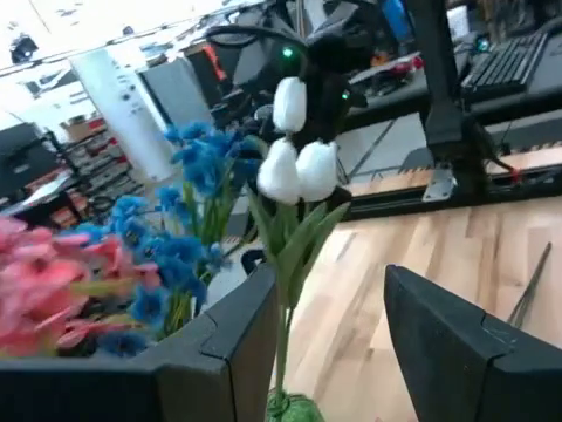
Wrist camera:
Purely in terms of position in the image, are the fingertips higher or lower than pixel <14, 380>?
higher
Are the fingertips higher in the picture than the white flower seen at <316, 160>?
no
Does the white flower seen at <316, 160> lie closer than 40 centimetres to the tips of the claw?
yes
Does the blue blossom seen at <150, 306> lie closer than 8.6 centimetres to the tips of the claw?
no
